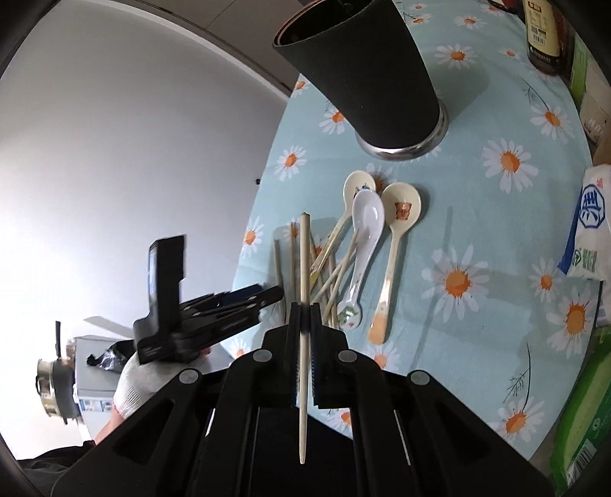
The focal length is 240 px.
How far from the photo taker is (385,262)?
0.726ft

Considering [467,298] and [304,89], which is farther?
[304,89]

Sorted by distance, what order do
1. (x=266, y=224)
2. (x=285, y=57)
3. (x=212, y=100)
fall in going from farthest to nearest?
1. (x=212, y=100)
2. (x=266, y=224)
3. (x=285, y=57)

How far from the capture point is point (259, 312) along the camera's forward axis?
21.7cm

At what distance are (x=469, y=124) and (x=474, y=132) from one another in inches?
0.46

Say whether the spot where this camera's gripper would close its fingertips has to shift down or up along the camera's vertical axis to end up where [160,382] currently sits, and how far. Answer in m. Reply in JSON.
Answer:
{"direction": "down", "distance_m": 0.078}

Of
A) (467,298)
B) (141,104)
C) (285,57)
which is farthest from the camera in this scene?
(141,104)

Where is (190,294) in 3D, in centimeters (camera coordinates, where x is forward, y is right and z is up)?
(143.2, -75.4, -27.5)

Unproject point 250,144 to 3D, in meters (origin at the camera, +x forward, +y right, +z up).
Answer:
(1.521, -0.375, 0.781)

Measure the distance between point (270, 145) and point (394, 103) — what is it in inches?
66.16

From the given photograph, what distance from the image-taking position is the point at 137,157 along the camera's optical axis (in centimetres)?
97.7

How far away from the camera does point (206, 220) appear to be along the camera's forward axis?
141.6 cm

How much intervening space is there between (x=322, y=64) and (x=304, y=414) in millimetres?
250

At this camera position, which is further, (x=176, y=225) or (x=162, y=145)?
(x=176, y=225)

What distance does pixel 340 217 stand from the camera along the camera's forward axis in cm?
26.4

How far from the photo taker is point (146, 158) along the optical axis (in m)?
1.02

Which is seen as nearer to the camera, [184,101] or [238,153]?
[184,101]

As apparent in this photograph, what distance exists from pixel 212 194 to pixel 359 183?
1366 millimetres

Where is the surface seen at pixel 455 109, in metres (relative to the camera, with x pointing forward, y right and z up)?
(0.186, 0.173, 0.164)

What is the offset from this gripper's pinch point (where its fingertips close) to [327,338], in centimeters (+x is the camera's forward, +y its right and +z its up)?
(-3.8, 0.9, 0.2)

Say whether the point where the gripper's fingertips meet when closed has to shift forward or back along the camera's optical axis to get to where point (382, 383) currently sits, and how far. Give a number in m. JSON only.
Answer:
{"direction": "back", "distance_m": 0.065}

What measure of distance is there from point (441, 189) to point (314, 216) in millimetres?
153

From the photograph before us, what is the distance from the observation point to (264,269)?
1.076ft

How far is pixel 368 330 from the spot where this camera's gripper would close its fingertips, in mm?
118

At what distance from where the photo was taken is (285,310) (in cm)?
29.1

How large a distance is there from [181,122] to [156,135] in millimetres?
172

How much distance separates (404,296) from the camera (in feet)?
0.67
